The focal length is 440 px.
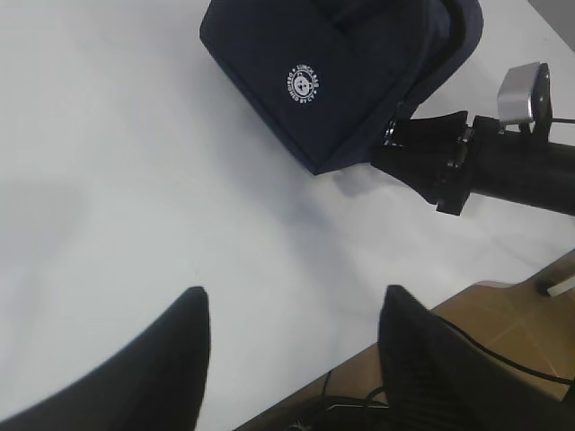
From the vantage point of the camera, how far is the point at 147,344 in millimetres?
87

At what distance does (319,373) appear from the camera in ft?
1.26

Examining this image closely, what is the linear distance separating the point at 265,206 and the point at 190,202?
0.242ft

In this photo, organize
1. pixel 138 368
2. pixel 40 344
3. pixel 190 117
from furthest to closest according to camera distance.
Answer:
1. pixel 190 117
2. pixel 40 344
3. pixel 138 368

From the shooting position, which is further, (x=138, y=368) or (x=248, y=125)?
(x=248, y=125)

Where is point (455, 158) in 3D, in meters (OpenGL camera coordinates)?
(0.123, 0.031, -0.326)

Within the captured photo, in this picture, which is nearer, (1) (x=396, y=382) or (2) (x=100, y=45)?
(1) (x=396, y=382)

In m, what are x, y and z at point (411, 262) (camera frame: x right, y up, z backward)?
(0.130, -0.065, -0.463)

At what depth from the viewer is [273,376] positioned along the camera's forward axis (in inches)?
14.66

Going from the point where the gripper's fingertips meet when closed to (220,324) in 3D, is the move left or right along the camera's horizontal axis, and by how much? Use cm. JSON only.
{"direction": "left", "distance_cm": 6.0}

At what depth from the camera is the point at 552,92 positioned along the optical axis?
667 mm

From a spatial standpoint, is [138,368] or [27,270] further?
[27,270]

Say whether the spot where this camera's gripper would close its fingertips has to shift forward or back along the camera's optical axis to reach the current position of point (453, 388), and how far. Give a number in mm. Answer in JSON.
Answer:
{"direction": "back", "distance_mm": 48}

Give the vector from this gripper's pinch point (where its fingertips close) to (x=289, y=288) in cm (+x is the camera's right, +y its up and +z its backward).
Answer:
(0.0, -5.0, -29.0)

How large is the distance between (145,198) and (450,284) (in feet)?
1.05

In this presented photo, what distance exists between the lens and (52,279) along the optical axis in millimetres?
360

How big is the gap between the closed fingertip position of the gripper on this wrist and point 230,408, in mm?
272

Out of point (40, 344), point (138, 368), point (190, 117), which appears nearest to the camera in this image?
point (138, 368)

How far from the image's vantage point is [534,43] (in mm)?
711

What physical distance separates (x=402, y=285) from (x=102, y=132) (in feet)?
1.09

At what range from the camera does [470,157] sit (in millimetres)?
322

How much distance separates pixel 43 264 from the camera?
1.190 feet

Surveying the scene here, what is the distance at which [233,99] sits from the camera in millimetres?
489

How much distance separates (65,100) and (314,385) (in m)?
0.35

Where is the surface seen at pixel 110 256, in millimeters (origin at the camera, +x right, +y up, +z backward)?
(-151, -47, -380)

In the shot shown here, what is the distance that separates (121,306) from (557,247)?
489mm

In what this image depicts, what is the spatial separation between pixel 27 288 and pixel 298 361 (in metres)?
0.23
